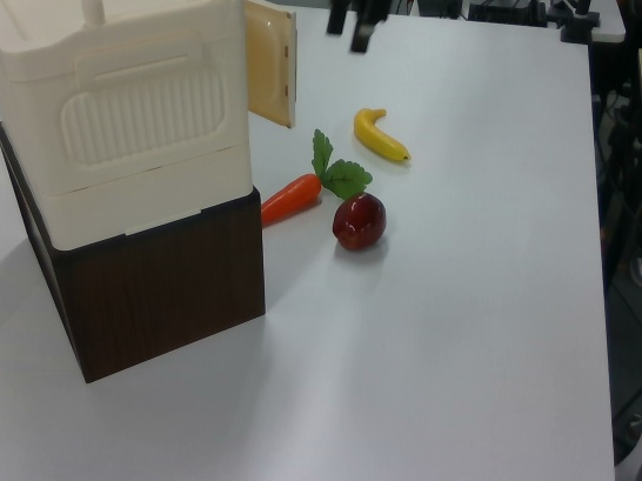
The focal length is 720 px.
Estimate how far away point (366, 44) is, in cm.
86.6
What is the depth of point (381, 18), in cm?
83.7
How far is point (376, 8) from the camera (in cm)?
85.6
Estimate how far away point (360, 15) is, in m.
0.848
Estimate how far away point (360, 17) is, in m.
0.848
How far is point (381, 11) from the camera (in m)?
0.840
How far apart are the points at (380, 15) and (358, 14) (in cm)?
2.9
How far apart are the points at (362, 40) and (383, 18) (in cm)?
3.9
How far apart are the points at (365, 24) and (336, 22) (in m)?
0.092
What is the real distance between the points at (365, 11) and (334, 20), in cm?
10.1
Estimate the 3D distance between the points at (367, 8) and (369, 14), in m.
0.008
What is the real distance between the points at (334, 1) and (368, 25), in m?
0.089
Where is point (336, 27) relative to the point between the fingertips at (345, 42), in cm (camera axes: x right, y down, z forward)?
-0.8, -2.6, 2.7
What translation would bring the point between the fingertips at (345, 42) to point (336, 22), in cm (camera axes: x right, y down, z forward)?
-0.8, -3.1, 2.4
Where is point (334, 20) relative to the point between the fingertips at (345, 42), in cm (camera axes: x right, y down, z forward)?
-1.1, -3.4, 2.1
